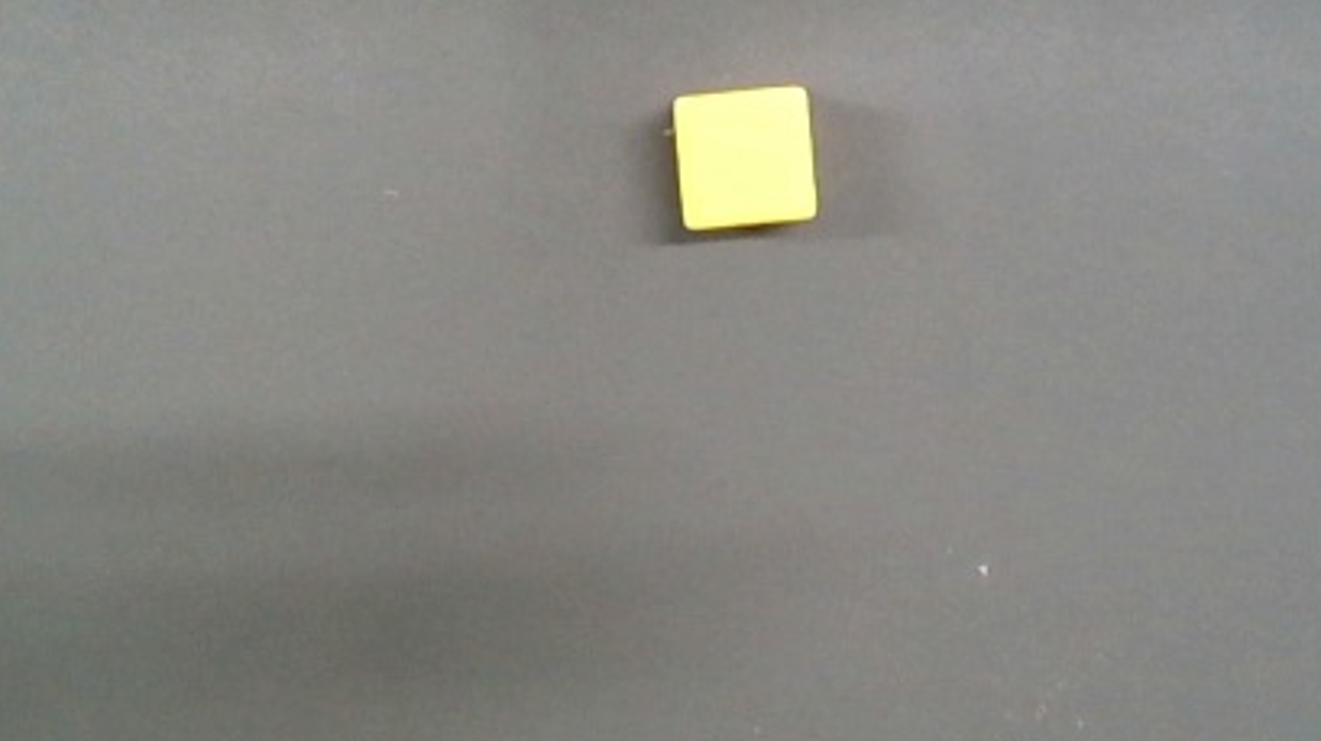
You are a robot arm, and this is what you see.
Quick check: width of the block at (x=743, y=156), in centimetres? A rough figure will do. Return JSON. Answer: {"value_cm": 5}
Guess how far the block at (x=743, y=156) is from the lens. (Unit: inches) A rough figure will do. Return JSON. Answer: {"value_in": 19}
